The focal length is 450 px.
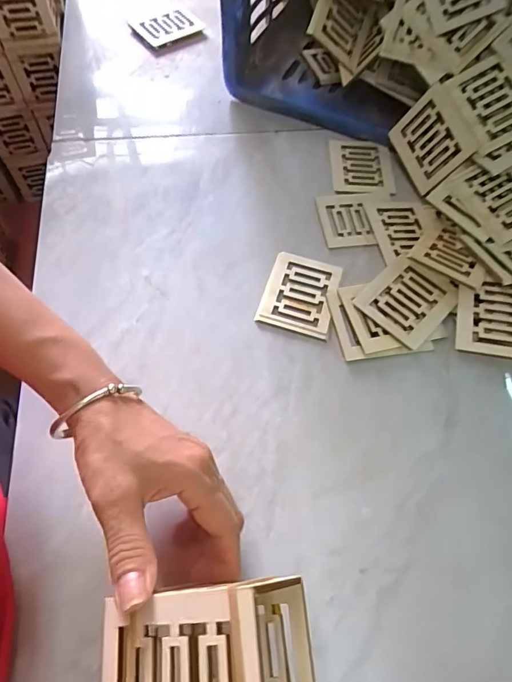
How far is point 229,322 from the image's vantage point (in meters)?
0.40

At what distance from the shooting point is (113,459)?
0.795 ft

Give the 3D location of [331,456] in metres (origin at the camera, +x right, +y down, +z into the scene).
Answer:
(0.057, 0.087, 0.342)

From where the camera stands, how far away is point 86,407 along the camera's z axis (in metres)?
0.26

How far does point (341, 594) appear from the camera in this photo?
30.1 centimetres

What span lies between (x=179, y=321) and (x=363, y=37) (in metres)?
0.36

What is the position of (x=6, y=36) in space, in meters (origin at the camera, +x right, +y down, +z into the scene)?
(-0.300, -0.365, 0.543)

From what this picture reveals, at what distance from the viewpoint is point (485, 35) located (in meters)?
0.42

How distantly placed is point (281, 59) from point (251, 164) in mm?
161

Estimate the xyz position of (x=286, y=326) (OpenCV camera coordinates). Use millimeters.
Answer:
(26, -13, 398)

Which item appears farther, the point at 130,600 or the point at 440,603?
the point at 440,603

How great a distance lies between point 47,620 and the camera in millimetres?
287

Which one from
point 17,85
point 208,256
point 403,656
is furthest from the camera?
point 17,85

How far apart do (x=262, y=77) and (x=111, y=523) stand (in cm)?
51.8

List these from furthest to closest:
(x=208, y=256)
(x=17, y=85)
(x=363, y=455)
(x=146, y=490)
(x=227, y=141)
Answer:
(x=17, y=85)
(x=227, y=141)
(x=208, y=256)
(x=363, y=455)
(x=146, y=490)

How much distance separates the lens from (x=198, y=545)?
0.29m

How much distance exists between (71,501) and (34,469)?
0.133 feet

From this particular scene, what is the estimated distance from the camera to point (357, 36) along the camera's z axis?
1.510 ft

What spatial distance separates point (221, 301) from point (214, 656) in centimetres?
27.0

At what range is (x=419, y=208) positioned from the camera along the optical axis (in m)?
0.46

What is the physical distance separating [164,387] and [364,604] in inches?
8.24

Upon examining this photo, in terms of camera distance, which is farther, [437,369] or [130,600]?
[437,369]

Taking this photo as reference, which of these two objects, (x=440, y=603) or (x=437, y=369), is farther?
(x=437, y=369)
